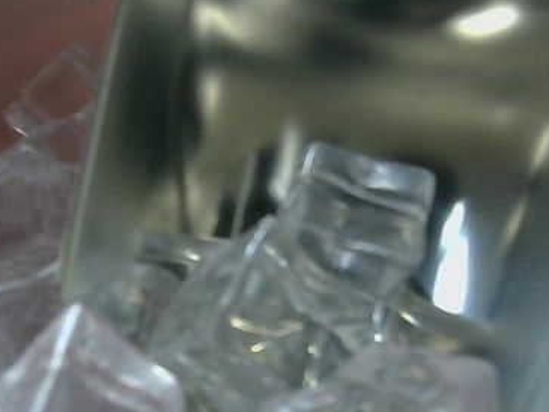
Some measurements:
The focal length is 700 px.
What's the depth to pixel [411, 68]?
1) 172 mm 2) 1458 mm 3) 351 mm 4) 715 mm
1
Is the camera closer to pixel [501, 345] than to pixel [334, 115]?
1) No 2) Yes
2
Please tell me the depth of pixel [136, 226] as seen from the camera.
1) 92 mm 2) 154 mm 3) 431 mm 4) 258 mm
2
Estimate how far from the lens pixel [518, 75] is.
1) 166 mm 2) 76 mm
1
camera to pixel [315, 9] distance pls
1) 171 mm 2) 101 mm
1
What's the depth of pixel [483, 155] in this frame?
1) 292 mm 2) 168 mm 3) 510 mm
2
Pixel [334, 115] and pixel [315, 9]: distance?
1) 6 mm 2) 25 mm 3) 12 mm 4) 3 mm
2
